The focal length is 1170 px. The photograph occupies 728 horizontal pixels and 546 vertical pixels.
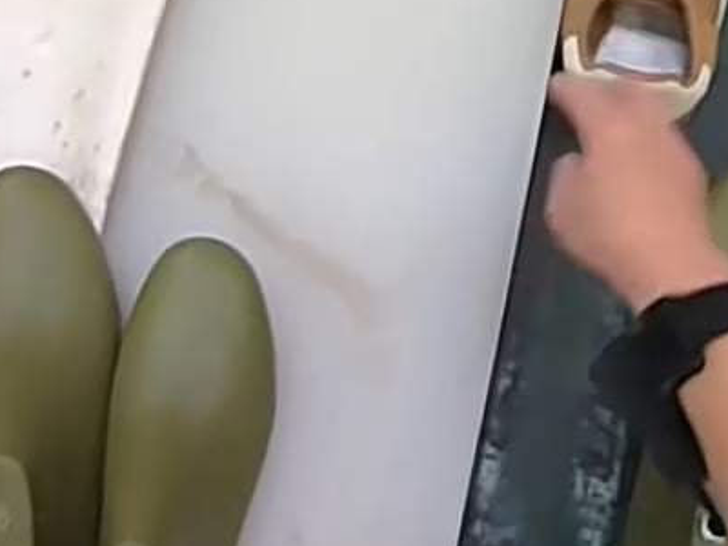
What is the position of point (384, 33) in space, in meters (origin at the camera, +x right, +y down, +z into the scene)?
(0.010, -0.141, 0.697)

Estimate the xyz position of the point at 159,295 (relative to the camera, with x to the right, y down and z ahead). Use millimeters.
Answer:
(-109, 12, 606)

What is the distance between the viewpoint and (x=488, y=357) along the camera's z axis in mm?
639

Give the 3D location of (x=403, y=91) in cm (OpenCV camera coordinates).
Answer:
(2.1, -10.5, 68.5)

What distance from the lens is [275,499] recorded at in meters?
0.608

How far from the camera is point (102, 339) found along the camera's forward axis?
1.986 feet

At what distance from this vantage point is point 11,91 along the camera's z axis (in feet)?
2.213

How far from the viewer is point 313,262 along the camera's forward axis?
65.0 cm

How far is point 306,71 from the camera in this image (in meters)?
0.686

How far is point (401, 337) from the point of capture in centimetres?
63.6

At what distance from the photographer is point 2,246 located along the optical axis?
1.997 ft

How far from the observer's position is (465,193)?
2.188 feet
